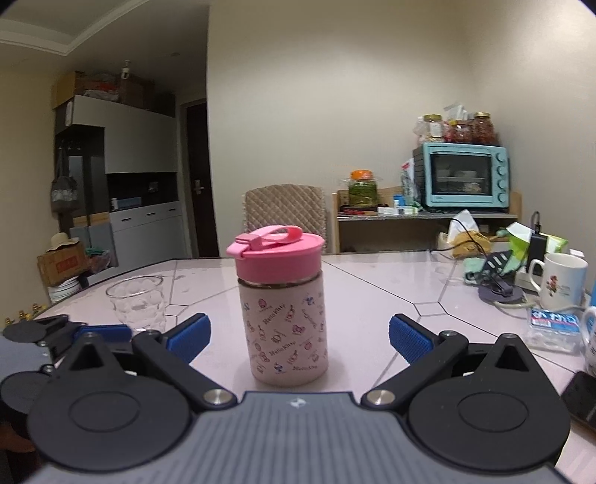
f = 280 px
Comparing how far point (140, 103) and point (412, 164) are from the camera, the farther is point (140, 103).
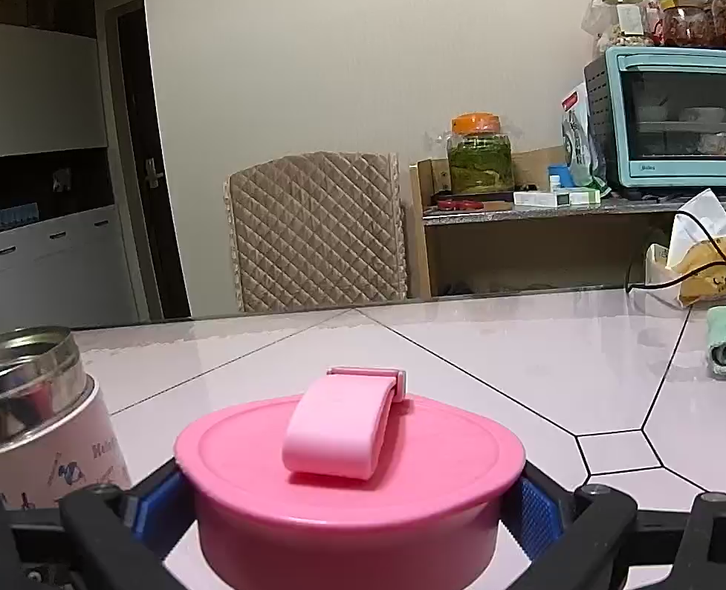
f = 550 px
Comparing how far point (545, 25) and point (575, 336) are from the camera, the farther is point (545, 25).
